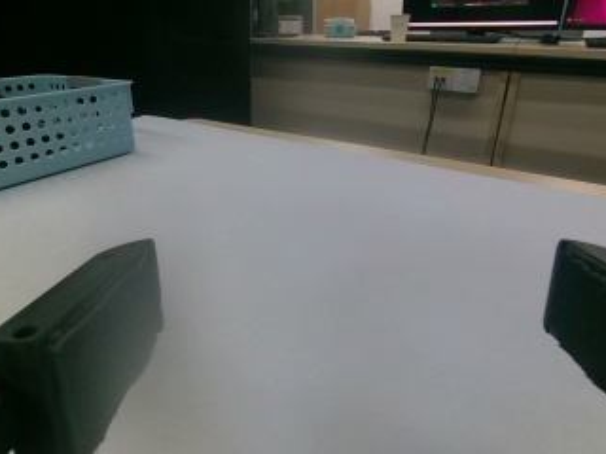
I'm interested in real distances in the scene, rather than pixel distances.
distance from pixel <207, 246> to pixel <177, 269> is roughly 34 mm
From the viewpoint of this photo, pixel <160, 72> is 1232 mm away.
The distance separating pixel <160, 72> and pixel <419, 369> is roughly 1256 mm.
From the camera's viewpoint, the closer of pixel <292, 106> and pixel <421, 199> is pixel <421, 199>.
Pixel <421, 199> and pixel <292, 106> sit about 1441 mm from each other.
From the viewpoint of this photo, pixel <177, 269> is 284 mm away.
